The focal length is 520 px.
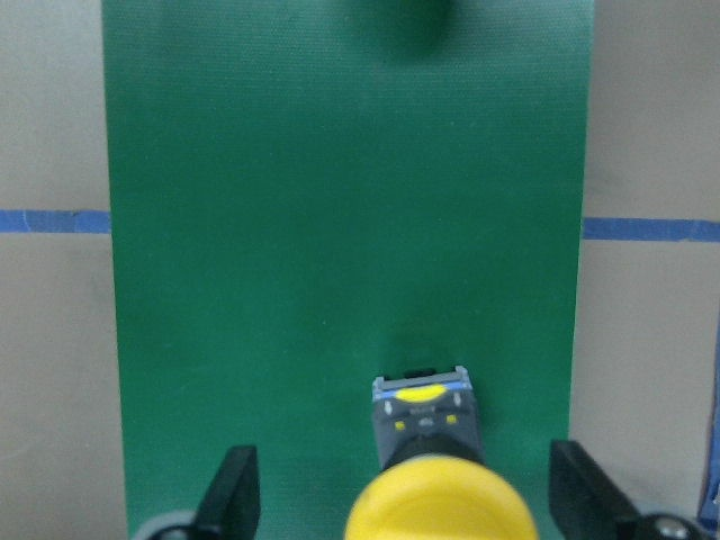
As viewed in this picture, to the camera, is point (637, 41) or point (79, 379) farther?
point (79, 379)

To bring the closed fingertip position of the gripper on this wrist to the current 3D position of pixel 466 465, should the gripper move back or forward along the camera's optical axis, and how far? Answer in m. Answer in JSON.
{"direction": "back", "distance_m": 0.024}

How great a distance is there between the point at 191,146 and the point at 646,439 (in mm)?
238

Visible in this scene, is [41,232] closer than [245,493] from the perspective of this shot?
No

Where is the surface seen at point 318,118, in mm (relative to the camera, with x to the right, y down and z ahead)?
(-13, -47, 161)

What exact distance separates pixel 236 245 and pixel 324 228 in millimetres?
28

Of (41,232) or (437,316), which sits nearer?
(437,316)

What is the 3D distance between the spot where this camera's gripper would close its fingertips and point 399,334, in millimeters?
38

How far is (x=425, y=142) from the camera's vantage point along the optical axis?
16.2cm

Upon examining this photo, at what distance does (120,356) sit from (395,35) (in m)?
0.133

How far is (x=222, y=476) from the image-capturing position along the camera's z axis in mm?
129

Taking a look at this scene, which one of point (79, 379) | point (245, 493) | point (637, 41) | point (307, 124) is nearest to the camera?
point (245, 493)

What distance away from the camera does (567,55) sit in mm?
158

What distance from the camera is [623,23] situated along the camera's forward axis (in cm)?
22.5

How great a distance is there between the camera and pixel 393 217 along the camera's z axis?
0.540 feet

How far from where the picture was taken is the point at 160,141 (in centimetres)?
16.1

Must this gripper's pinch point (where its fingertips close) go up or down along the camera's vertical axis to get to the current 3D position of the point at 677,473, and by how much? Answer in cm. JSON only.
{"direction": "down", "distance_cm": 4.0}

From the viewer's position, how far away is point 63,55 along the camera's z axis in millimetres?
230

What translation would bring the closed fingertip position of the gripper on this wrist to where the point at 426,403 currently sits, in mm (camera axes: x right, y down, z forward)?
(8, -17, 1)

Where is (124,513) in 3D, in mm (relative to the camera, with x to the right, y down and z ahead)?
(-117, 120, 256)

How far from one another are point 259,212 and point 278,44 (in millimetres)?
51

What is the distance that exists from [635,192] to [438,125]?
4.85 inches

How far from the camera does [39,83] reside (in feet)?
0.761

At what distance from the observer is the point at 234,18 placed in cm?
15.7

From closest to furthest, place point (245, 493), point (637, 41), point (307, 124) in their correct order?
point (245, 493), point (307, 124), point (637, 41)

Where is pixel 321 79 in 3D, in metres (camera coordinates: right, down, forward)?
(-0.013, -0.058, 0.160)

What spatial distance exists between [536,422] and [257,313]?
0.322 ft
